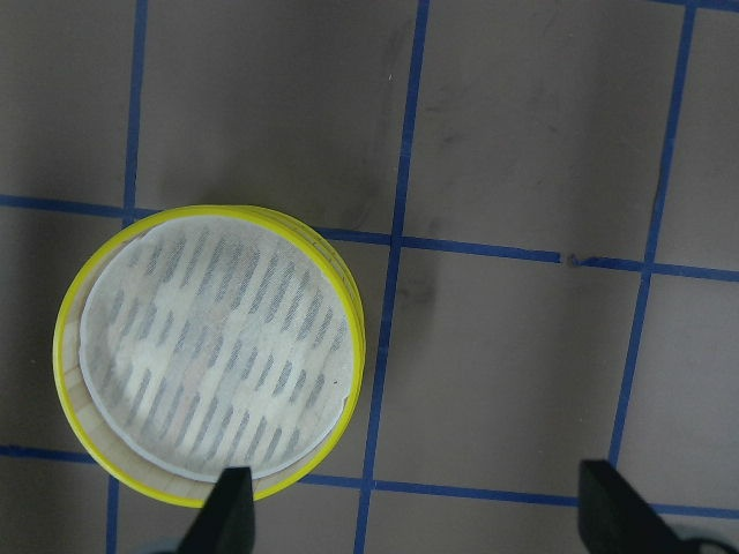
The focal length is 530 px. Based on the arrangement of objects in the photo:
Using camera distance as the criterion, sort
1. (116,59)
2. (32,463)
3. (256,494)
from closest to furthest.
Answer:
(256,494)
(116,59)
(32,463)

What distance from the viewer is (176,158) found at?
47.8 centimetres

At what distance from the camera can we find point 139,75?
46.8 centimetres

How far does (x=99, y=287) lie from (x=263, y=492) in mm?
194

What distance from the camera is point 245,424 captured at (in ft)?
1.39

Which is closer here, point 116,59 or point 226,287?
point 226,287

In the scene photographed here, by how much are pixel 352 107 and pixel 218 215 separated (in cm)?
17.7

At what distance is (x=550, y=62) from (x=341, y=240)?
9.64 inches

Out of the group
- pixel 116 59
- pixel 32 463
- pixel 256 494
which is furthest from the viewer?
pixel 32 463

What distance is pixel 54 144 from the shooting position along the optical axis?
474 millimetres

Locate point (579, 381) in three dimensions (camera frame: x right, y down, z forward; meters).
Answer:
(0.195, 0.104, 0.514)

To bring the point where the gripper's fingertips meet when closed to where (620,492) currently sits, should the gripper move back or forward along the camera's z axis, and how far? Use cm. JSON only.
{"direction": "back", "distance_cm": 3.5}

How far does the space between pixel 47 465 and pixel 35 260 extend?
0.20 metres

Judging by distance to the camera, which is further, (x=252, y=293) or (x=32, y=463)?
(x=32, y=463)

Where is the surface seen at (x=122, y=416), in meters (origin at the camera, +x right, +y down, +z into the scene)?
(-0.197, 0.111, 0.415)

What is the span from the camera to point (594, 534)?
136mm

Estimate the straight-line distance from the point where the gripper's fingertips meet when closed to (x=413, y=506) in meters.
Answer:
0.41

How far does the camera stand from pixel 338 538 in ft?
1.74

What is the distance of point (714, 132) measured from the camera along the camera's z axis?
0.48 m

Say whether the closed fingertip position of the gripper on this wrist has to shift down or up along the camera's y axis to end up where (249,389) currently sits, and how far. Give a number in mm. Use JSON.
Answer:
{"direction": "down", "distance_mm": 31}

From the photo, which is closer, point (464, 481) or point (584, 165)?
point (584, 165)

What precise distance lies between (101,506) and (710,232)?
64.1cm

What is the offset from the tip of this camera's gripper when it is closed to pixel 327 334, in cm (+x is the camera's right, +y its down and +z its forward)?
(-4.9, -1.3, 25.3)

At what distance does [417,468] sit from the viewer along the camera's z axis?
1.714 feet

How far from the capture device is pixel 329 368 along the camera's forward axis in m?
0.42

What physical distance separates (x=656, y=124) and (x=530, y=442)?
1.052ft

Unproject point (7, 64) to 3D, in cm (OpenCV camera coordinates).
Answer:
(-32.4, -18.4, 46.4)
